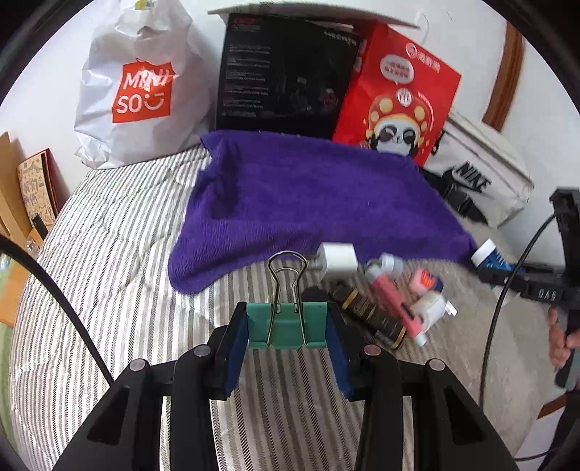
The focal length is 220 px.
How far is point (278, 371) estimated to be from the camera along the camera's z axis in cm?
13.8

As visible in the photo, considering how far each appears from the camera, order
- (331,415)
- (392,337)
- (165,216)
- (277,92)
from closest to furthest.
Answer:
(331,415) → (392,337) → (165,216) → (277,92)

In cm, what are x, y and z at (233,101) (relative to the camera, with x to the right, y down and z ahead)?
(-8.3, -23.4, 28.4)

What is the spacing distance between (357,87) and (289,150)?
0.163 m

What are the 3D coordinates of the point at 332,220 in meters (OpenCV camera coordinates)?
(0.051, -0.035, 0.242)

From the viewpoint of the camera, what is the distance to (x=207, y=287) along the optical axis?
170 millimetres

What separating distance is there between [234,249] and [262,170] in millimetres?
162

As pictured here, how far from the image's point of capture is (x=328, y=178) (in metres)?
0.304

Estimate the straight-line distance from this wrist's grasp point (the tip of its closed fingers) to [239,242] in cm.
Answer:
6.5

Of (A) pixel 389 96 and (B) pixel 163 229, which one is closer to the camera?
(B) pixel 163 229

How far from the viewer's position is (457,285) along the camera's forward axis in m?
0.222

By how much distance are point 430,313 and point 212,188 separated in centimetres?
22.7

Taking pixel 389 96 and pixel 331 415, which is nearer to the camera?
pixel 331 415

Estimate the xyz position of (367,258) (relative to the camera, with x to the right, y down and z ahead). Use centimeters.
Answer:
(8.0, 0.7, 20.9)

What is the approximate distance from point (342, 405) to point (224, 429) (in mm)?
81

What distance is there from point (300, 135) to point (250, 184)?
16.6 cm

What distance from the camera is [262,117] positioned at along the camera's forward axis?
31.5cm

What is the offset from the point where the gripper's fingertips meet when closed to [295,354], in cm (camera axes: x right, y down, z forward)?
(0.7, 3.9, 1.7)

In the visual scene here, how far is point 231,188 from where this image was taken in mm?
231

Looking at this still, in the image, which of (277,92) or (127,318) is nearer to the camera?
(127,318)

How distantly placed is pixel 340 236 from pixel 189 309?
137 millimetres

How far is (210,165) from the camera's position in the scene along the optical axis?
0.722 feet

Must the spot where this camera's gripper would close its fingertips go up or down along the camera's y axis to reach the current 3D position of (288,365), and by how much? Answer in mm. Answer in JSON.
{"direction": "down", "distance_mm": 45}

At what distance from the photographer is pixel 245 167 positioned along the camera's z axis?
0.282m

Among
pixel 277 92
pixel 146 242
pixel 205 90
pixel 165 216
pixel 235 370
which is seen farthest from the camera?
pixel 277 92

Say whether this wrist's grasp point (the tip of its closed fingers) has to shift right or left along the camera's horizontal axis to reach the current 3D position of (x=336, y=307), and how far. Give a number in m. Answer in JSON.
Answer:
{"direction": "right", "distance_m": 0.026}

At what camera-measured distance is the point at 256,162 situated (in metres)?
0.295
